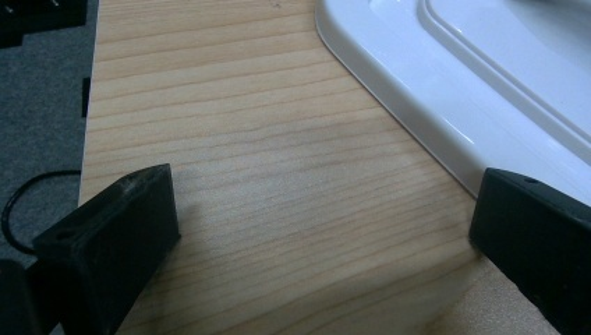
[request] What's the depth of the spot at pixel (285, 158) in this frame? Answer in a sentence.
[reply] The range from the camera to the spot at pixel (285, 158) is 11.2 centimeters.
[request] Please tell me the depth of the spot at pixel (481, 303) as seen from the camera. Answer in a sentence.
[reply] Seen from the camera, the spot at pixel (481, 303) lies at a depth of 9.1 centimeters.
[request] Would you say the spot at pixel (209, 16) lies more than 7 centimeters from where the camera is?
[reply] Yes
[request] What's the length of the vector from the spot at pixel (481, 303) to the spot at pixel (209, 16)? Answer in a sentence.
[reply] The distance of the spot at pixel (481, 303) from the spot at pixel (209, 16) is about 15.7 centimeters.
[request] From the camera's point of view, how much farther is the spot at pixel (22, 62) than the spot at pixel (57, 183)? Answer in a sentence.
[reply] The camera's distance to the spot at pixel (22, 62) is greater than its distance to the spot at pixel (57, 183) by 17.8 centimeters.
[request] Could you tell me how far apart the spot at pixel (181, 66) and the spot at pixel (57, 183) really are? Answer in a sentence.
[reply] The segment joining the spot at pixel (181, 66) and the spot at pixel (57, 183) has a length of 91.0 centimeters.
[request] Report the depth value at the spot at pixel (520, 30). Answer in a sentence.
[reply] The distance from the camera to the spot at pixel (520, 30) is 13.1 centimeters.
